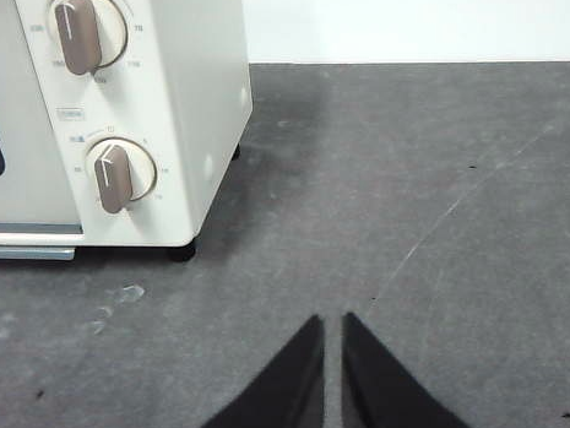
From the camera, how far is point [60, 11]? I need it in cm. Answer in a sentence.
Answer: It's roughly 24.4 cm from the lens.
From the camera, how far is point [156, 93]? I need it in cm. Answer in a sentence.
Answer: It's roughly 27.8 cm from the lens.
From the camera, how far is point [298, 287]? I need it in cm. Answer in a sentence.
Answer: It's roughly 33.3 cm from the lens.
From the camera, how far is point [283, 114]? I need it in cm. Answer in a sentence.
Answer: It's roughly 56.0 cm from the lens.
